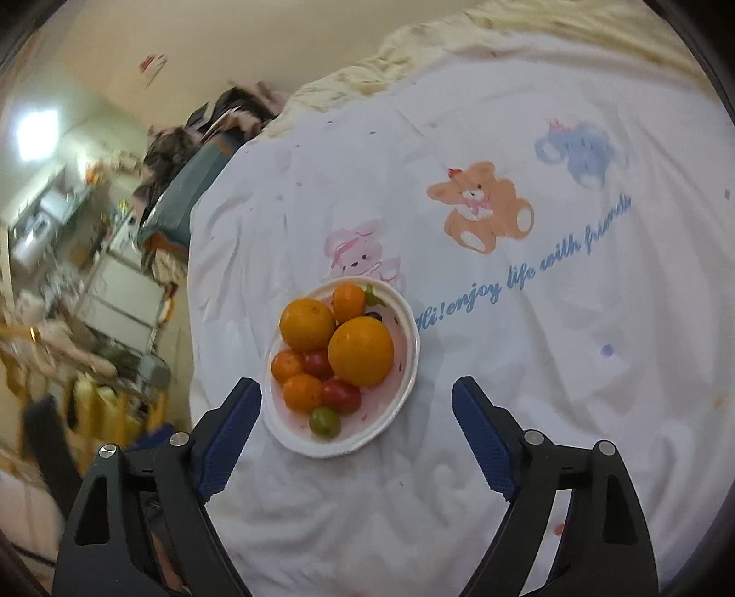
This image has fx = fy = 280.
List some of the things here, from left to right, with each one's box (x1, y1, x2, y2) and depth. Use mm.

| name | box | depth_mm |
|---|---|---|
| white bowl | [261, 276, 420, 458] | 246 |
| orange fruit | [271, 350, 304, 385] | 296 |
| orange fruit | [279, 298, 336, 352] | 292 |
| orange fruit | [283, 373, 322, 414] | 263 |
| red tomato | [303, 349, 334, 381] | 288 |
| green fruit | [309, 406, 341, 439] | 242 |
| red tomato | [322, 379, 361, 415] | 252 |
| orange fruit | [328, 316, 394, 386] | 239 |
| orange fruit | [332, 283, 366, 323] | 285 |
| green fruit | [365, 284, 387, 306] | 301 |

